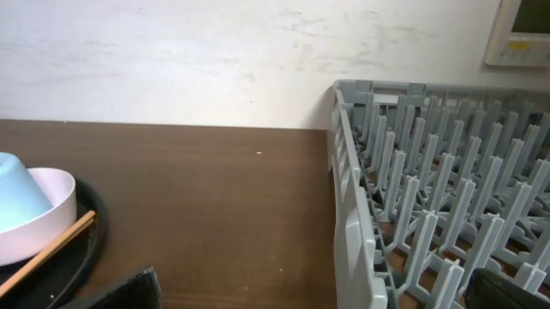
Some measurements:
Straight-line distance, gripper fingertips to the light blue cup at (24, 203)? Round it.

roughly 35 cm

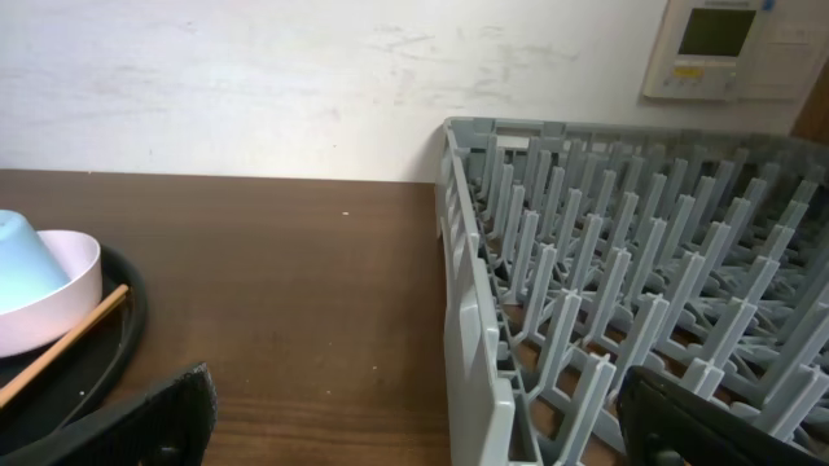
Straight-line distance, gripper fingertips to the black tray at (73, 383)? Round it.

roughly 31 cm

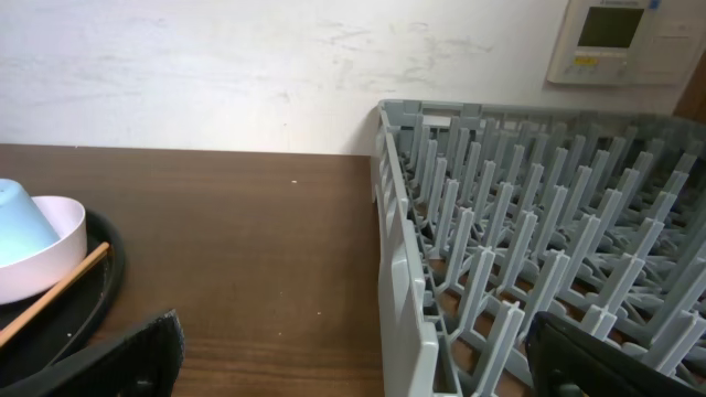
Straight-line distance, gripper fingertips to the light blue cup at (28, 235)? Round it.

roughly 35 cm

